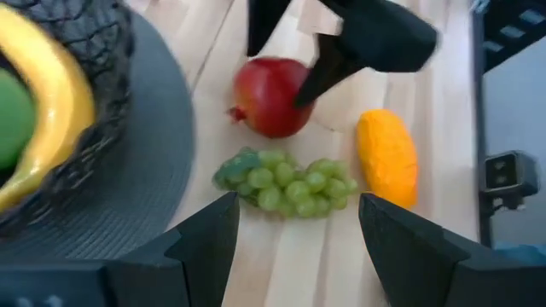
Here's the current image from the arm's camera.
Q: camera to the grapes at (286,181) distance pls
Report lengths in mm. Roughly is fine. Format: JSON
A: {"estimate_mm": 237}
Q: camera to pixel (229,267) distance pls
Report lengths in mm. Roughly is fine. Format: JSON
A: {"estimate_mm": 92}
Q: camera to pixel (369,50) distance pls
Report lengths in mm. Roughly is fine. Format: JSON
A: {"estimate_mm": 151}
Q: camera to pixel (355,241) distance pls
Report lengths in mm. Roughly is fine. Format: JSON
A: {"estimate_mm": 287}
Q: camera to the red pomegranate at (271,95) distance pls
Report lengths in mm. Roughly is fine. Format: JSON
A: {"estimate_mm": 241}
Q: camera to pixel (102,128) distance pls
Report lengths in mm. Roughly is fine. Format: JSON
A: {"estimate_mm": 165}
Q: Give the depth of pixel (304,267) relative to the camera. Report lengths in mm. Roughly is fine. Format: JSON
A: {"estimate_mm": 267}
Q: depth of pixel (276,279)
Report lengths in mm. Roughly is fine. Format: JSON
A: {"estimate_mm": 258}
